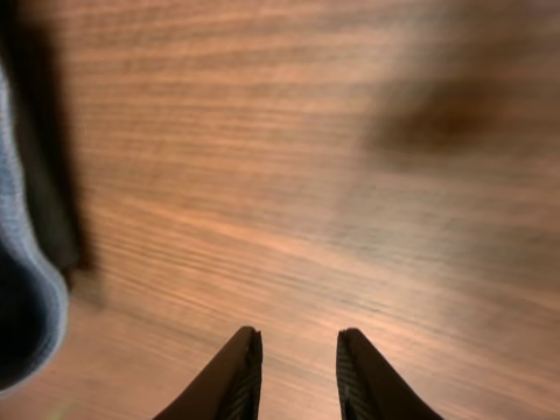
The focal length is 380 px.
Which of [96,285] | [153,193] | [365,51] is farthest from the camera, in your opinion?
[96,285]

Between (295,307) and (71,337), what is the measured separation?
17.4 centimetres

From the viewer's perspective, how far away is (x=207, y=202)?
6.08 inches

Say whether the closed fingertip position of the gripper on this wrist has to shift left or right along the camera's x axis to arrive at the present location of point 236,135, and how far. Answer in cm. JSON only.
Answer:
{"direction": "left", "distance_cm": 2.0}

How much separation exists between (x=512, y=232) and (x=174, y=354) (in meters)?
0.183

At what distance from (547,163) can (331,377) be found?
0.420 feet

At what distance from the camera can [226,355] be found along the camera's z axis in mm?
76

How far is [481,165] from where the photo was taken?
0.354 ft

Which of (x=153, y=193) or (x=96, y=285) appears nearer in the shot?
(x=153, y=193)

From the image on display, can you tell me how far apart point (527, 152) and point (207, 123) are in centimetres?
10.3

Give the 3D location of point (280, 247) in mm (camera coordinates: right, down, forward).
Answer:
(0, 15, 151)

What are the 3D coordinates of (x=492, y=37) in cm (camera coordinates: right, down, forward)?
(5.4, -4.4, 9.3)

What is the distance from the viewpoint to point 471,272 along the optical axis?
12.4 cm

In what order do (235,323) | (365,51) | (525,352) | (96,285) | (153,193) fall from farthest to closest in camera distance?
(96,285) → (235,323) → (153,193) → (525,352) → (365,51)

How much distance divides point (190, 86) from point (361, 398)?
0.364 feet

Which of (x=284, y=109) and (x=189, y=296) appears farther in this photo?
(x=189, y=296)

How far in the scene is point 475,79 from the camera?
0.099 m

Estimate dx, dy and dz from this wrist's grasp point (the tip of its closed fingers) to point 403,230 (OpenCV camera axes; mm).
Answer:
(38, -27, 32)

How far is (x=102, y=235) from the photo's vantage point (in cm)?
19.0

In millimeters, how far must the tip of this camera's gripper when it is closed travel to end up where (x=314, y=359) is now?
88

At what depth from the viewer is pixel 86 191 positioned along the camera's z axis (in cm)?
17.9

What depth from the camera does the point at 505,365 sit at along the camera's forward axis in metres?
0.136

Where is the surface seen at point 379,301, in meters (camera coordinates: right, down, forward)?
(0.039, 0.035, 0.145)

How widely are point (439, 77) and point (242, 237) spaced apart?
9.3 centimetres

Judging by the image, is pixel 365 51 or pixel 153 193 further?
pixel 153 193

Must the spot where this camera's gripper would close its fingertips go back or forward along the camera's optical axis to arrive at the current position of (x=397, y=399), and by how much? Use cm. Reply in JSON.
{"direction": "back", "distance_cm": 3.7}

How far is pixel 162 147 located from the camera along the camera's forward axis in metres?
0.150
